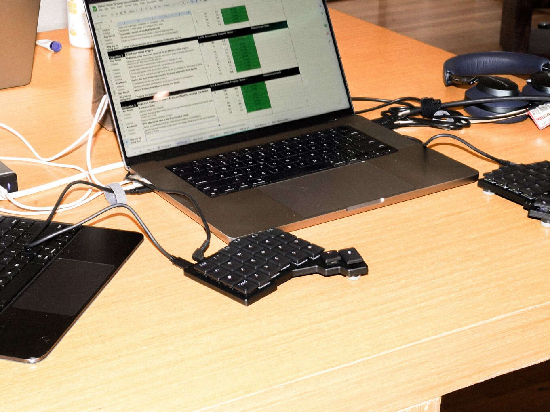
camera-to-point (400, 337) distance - 928 mm
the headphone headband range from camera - 1440 mm
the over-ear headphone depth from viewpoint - 1313 mm
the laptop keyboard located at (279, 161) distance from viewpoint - 1185 mm
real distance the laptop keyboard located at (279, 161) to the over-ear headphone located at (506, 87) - 352 mm
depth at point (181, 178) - 1159 mm
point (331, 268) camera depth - 998 mm
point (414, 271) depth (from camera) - 1004 mm
